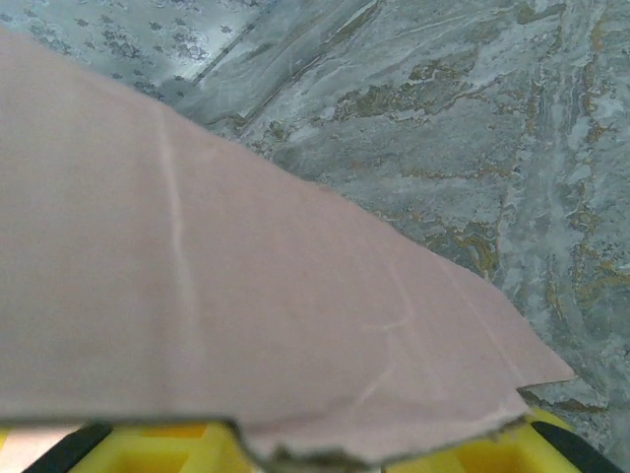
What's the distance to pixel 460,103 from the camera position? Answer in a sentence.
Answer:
In this image, the depth of pixel 460,103 is roughly 24.9 centimetres.
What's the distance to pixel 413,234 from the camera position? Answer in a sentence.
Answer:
In this image, the depth of pixel 413,234 is roughly 24.9 centimetres.
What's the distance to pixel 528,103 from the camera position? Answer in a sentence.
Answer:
In this image, the depth of pixel 528,103 is roughly 21.8 centimetres.
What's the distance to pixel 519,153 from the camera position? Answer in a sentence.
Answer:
In this image, the depth of pixel 519,153 is roughly 21.5 centimetres.
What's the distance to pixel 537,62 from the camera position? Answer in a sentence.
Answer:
In this image, the depth of pixel 537,62 is roughly 22.0 centimetres.
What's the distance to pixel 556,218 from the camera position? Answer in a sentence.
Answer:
In this image, the depth of pixel 556,218 is roughly 19.4 centimetres.
